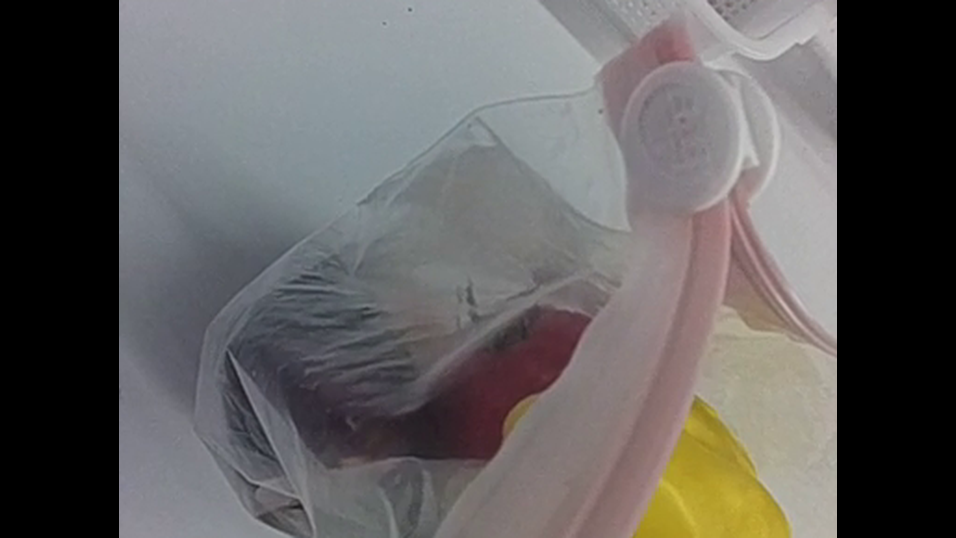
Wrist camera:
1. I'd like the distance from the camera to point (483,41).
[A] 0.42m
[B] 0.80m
[A] 0.42m
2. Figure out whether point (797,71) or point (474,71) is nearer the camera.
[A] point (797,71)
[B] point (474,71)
[B] point (474,71)
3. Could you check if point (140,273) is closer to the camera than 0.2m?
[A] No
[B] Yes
[A] No
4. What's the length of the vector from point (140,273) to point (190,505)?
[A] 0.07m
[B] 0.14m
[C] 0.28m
[B] 0.14m
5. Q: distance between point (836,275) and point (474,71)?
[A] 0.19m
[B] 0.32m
[B] 0.32m
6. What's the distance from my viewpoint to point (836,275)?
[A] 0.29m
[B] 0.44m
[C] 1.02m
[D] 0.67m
[B] 0.44m
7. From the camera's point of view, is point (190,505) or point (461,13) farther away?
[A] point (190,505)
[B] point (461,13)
[B] point (461,13)
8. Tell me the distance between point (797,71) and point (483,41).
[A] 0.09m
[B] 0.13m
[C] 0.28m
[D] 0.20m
[C] 0.28m
